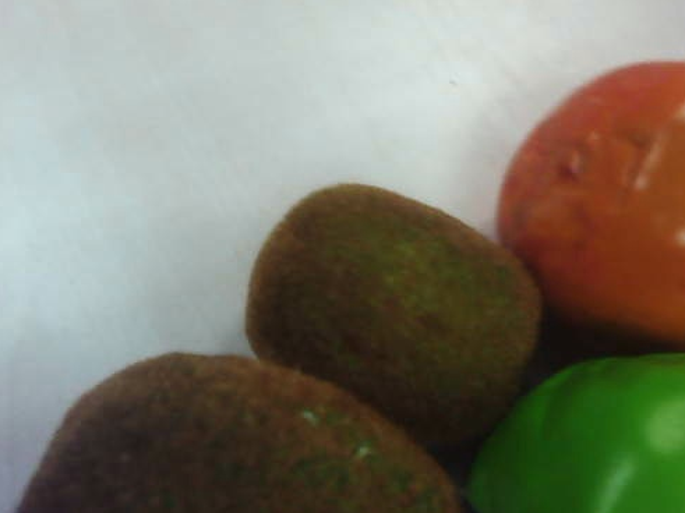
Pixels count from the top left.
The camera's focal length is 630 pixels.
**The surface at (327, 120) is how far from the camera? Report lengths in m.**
0.208m.

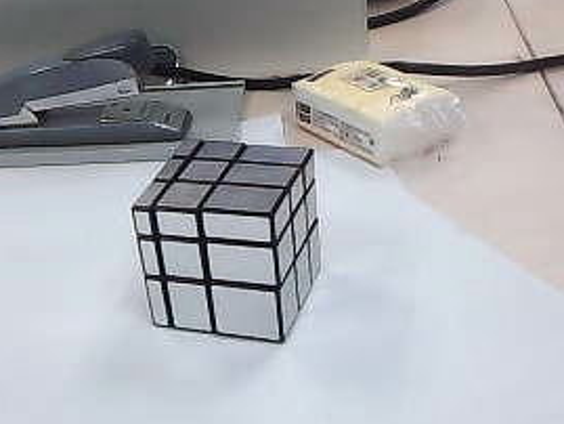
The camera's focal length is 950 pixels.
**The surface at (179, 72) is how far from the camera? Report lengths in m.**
0.595m.

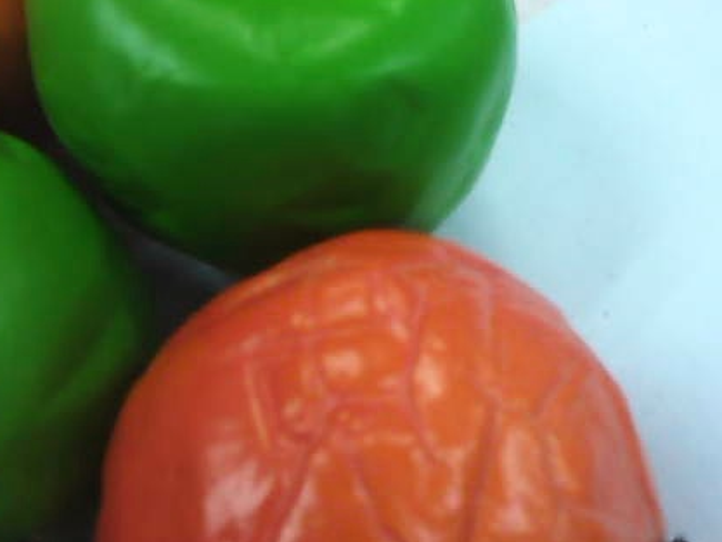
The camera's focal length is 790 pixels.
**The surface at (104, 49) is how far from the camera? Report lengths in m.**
0.112m.

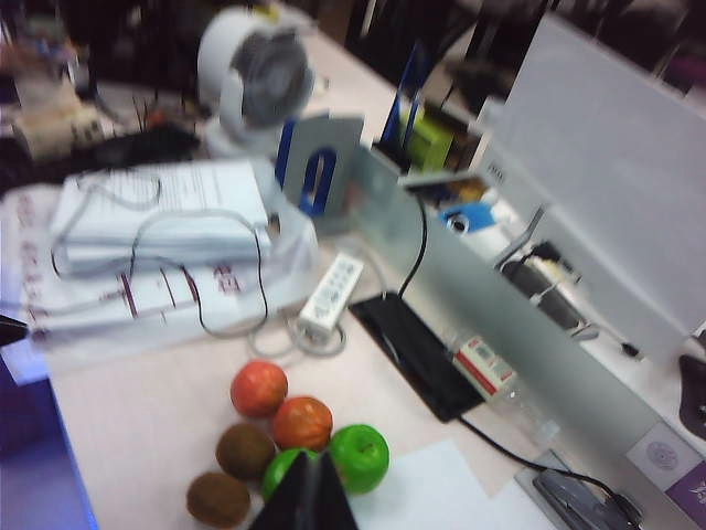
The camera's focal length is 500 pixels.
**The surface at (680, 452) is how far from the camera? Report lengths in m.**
0.612m.

